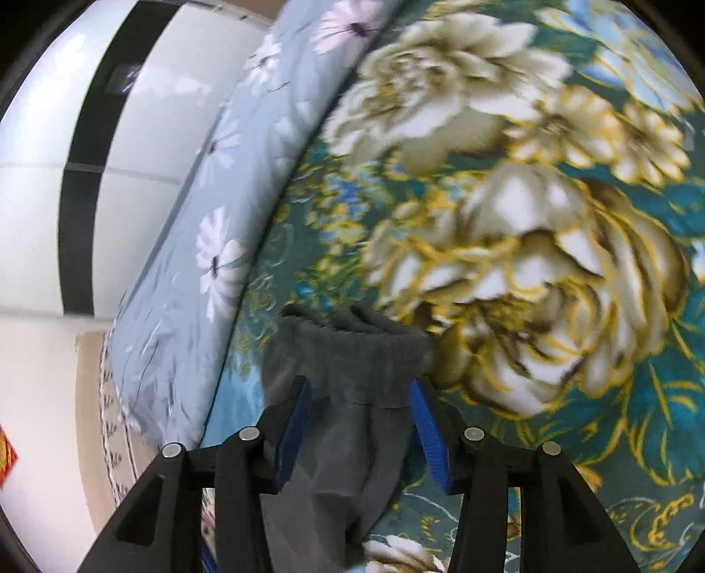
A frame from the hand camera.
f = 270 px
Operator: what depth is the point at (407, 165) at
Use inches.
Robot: 8.2
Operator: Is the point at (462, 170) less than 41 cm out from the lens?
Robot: Yes
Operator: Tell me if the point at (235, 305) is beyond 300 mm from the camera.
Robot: Yes
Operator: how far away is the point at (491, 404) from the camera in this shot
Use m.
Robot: 0.149
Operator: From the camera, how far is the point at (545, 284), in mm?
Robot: 131
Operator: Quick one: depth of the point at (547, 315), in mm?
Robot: 130
